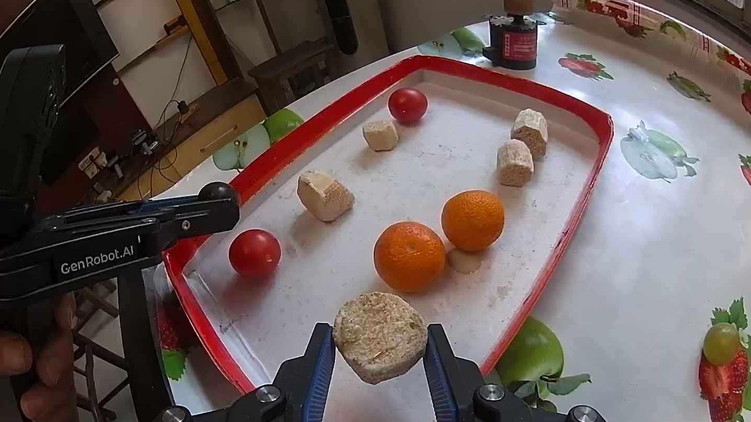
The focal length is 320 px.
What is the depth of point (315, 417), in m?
0.081
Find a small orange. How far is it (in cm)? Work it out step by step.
Pixel: (410, 256)
Edges: (383, 231), (433, 281)
Size in the image = √((433 − 383)² + (281 − 231)²) = 71 px
Actual size ≈ 3.5 cm
Distance = focal length × actual size ÷ size in the image = 320 × 3.5 ÷ 71 = 15.8 cm
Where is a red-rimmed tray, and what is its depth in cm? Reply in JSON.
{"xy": [250, 327], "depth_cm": 17.9}
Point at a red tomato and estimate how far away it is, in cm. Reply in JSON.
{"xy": [253, 251], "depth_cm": 17.9}
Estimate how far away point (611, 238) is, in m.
0.166
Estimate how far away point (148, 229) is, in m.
0.105
